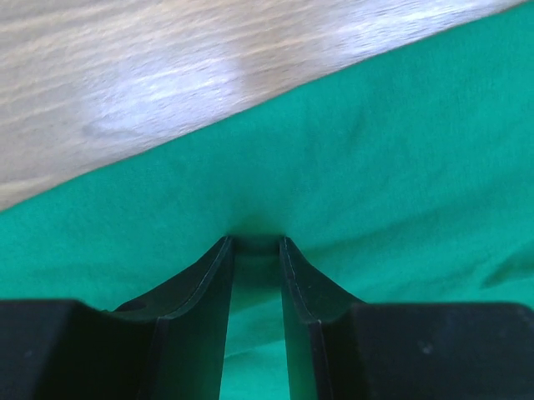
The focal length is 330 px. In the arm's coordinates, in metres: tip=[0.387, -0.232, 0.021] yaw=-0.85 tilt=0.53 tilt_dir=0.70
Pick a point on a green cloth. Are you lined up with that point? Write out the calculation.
Green cloth: pixel (392, 164)
Where the gripper would land: (255, 236)
Gap right in the picture ≈ 0.061 m
Gap up in the picture ≈ 0.035 m
Picture right, in the arm's axes = (cos(yaw), sin(yaw)) = (cos(-0.85), sin(-0.85)) = (0.660, -0.751)
Picture up, in the arm's axes = (-sin(yaw), cos(yaw)) = (0.751, 0.660)
Move = gap right × picture right + gap up × picture up = 0.061 × (0.660, -0.751) + 0.035 × (0.751, 0.660) = (0.067, -0.023) m
Target = tip + move = (0.387, -0.232) + (0.067, -0.023) = (0.454, -0.255) m
Length of the move = √(0.067² + (-0.023)²) = 0.071 m
Lined up (within 0.02 m)? 0.071 ≥ 0.02, so no
